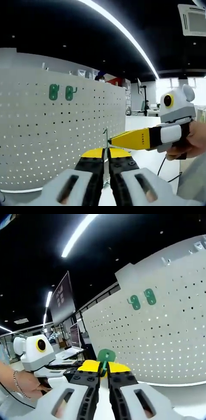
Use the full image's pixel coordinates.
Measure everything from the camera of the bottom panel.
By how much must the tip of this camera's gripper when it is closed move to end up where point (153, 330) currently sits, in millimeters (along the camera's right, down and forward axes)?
(133, -21, 101)

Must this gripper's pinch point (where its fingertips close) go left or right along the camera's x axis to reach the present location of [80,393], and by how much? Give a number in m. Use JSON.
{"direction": "left", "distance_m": 0.025}

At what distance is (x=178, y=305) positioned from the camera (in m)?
0.16

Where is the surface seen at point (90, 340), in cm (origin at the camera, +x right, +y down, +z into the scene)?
(-6.7, 12.6, 48.6)

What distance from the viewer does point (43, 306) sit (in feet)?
11.80

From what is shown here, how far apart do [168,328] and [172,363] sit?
11.2cm

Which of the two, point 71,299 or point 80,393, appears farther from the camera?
point 71,299

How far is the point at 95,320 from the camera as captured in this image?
0.42 metres

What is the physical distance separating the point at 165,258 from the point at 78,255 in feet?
8.01

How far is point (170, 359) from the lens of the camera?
0.19 metres

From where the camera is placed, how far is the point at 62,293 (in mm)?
737

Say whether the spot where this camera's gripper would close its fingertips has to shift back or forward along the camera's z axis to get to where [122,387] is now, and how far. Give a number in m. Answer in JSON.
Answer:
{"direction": "back", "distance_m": 0.075}

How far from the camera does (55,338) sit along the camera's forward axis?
4301mm

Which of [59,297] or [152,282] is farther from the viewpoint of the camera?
[59,297]

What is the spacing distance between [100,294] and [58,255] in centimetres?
290.5

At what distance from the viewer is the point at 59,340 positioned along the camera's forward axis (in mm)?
4385

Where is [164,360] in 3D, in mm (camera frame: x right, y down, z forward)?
(188, 132, 205)

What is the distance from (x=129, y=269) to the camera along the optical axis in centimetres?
252.2

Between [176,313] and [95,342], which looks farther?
[95,342]

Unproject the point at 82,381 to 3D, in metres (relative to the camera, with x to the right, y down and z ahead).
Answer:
(-0.016, 0.051, 0.057)

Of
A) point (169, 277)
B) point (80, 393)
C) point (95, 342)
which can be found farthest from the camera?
point (95, 342)

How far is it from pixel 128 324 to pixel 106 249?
2.44m

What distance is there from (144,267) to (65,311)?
275.4cm

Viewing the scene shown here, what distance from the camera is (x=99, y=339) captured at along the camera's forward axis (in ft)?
1.40

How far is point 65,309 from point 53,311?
0.34 metres

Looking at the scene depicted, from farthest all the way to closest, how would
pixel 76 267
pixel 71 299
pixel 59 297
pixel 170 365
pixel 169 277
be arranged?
1. pixel 76 267
2. pixel 59 297
3. pixel 71 299
4. pixel 170 365
5. pixel 169 277

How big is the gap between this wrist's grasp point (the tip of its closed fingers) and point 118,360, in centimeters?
26.5
